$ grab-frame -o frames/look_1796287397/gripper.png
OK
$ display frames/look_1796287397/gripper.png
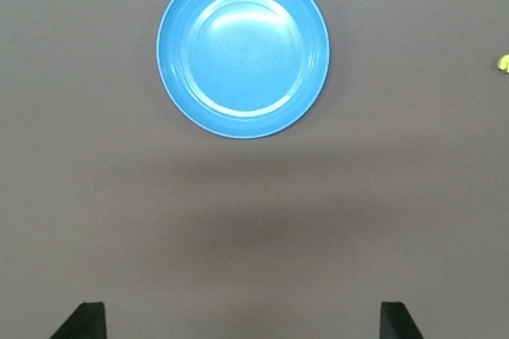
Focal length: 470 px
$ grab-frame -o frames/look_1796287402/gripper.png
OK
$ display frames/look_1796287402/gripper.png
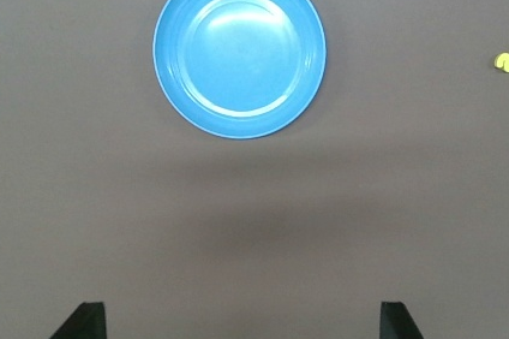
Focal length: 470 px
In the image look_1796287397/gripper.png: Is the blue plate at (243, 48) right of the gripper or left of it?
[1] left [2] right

1

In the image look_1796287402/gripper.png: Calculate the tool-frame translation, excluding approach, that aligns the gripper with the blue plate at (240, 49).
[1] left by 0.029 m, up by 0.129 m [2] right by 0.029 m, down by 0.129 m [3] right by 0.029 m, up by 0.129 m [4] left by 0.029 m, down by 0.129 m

1

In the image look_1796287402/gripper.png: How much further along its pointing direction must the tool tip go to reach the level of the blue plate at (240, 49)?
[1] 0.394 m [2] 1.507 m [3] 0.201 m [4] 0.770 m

1

